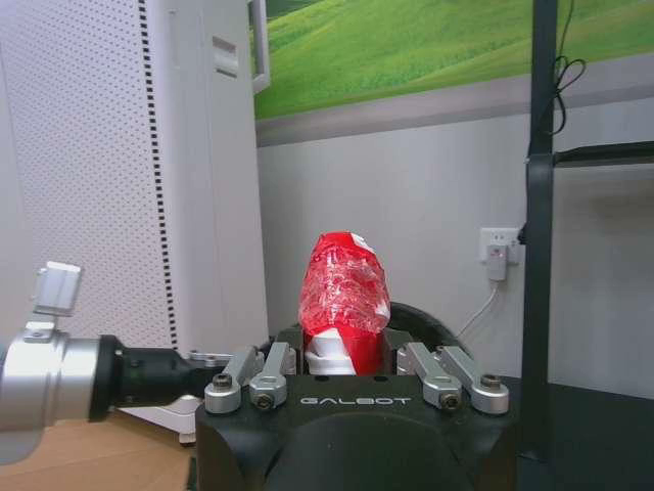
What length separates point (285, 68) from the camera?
118.5cm

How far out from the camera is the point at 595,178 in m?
0.842

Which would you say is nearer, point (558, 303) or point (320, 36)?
point (558, 303)

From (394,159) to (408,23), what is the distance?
33.3 cm

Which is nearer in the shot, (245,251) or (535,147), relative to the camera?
(535,147)

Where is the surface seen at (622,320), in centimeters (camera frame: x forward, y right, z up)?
(85.4, 65.0, -15.5)

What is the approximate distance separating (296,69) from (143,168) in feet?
1.993

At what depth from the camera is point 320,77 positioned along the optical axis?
3.718ft

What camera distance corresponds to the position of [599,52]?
808 millimetres

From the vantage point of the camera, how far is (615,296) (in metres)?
0.854

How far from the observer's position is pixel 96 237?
880mm

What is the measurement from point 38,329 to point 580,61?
1005 mm

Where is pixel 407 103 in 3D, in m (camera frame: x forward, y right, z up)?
(1.020, 0.220, 0.371)

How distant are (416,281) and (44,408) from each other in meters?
0.921

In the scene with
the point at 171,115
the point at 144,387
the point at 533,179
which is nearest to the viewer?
the point at 144,387

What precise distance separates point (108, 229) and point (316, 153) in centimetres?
59.7

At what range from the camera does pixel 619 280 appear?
0.846 m

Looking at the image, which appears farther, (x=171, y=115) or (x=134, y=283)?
(x=134, y=283)

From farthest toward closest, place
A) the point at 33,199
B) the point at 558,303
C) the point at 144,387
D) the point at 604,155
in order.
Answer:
the point at 33,199 > the point at 558,303 > the point at 604,155 > the point at 144,387

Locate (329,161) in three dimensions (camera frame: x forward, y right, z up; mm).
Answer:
(1160, 24, 254)

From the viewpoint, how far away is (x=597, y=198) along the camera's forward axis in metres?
0.845

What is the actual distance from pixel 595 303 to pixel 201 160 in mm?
904

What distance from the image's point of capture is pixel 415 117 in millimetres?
1016
